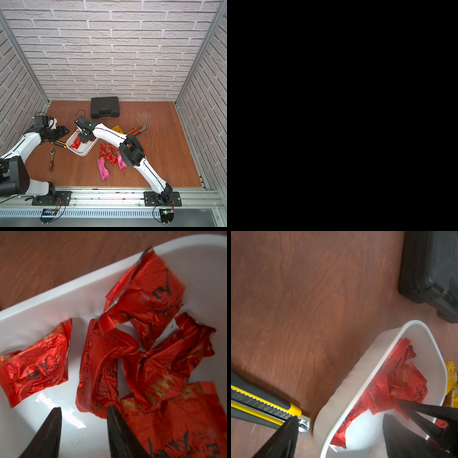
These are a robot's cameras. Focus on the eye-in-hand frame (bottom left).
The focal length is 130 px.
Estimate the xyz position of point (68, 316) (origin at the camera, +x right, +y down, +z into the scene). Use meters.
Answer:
(-0.045, -0.026, 0.120)

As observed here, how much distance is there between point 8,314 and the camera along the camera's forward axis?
7.8cm

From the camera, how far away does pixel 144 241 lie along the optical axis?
144 millimetres

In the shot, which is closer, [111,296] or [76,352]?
[111,296]

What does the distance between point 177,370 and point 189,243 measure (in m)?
0.093

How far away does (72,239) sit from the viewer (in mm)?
135

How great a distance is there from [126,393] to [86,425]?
0.057 meters

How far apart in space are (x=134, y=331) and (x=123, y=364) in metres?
0.034

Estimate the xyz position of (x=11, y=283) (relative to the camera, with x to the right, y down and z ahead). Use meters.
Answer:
(-0.121, -0.068, 0.129)

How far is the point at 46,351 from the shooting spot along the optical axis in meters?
0.115

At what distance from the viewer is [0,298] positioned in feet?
0.420

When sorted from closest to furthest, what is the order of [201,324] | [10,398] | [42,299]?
[42,299] < [10,398] < [201,324]

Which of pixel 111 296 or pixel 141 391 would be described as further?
pixel 141 391

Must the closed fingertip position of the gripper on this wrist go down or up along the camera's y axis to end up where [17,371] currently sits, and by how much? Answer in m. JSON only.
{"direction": "up", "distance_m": 0.023}

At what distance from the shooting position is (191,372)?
0.147 meters

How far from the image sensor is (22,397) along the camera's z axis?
118 mm

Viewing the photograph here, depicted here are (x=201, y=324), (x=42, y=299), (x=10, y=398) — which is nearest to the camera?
(x=42, y=299)

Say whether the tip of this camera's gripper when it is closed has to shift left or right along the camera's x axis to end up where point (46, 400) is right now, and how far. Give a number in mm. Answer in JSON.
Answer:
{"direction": "left", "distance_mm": 57}

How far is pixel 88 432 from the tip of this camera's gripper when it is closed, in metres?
0.065

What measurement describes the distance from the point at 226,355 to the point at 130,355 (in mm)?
98

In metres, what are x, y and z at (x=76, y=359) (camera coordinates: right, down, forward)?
(-0.042, 0.016, 0.138)

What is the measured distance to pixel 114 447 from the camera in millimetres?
83

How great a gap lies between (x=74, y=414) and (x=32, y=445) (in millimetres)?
90

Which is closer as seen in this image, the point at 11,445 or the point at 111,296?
the point at 111,296

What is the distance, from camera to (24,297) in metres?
0.131

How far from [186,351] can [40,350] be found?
14.3 cm

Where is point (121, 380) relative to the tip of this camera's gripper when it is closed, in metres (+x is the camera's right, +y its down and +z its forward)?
(0.027, -0.014, 0.046)
